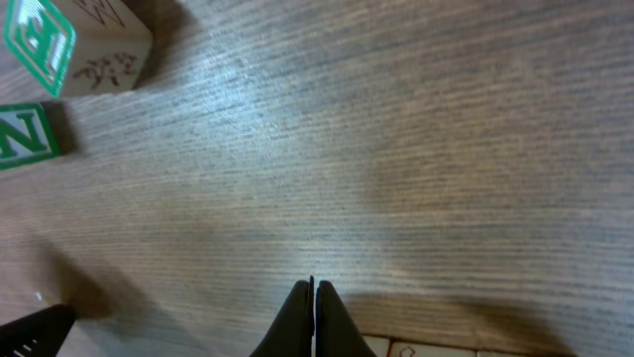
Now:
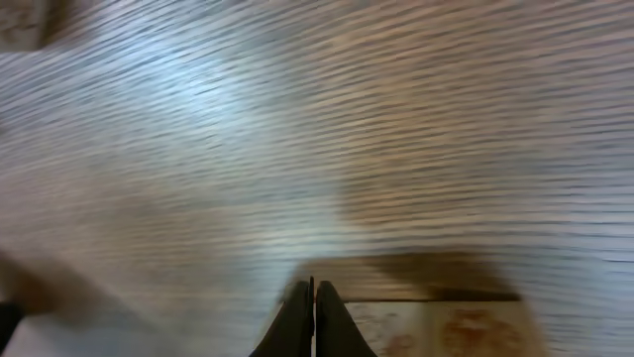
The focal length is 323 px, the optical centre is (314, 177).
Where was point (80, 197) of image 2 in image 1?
[148, 218]
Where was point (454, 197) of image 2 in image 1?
[511, 255]
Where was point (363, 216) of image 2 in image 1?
[418, 263]
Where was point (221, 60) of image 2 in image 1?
[297, 113]
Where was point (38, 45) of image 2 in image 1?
[132, 86]
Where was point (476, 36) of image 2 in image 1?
[544, 111]
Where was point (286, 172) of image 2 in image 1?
[348, 215]
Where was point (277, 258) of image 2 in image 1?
hidden
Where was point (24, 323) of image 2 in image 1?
[77, 326]
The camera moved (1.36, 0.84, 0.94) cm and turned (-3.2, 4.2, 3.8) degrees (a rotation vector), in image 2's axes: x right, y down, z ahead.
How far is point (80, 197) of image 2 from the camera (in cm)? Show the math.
In image 1: (148, 218)
Lens distortion: small
Corrected for the turn = (148, 218) rotated by (3.2, -4.2, -3.8) degrees = (121, 213)
Parallax in x = 121 - 80 = 41 px
Pixels from centre = 121 - 314 = -193 px
Depth = (focal length * move right - pixels from centre * move ahead) / parallax = (323 * 1.36 - (-193) * 0.94) / 41 = (439.28 - (-181.42)) / 41 = 620.7 / 41 = 15.1 cm
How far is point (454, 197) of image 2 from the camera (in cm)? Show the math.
In image 1: (511, 255)
Lens distortion: small
Corrected for the turn = (511, 255) rotated by (3.2, -4.2, -3.8) degrees = (482, 222)
Parallax in x = 482 - 454 = 28 px
Pixels from centre = 482 - 314 = 168 px
Depth = (focal length * move right - pixels from centre * move ahead) / parallax = (323 * 1.36 - 168 * 0.94) / 28 = (439.28 - 157.92) / 28 = 281.36 / 28 = 10.0 cm
